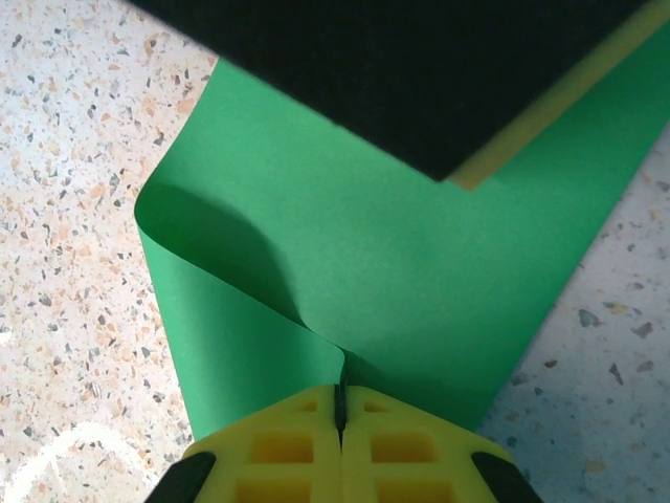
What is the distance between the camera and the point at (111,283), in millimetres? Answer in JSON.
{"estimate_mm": 112}
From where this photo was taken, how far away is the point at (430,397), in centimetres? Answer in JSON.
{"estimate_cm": 8.9}
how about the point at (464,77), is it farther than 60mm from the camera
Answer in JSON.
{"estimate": false}
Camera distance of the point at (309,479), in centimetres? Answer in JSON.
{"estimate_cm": 5.7}
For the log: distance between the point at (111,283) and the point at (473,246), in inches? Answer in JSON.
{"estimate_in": 3.7}
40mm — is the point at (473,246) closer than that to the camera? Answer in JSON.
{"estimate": false}
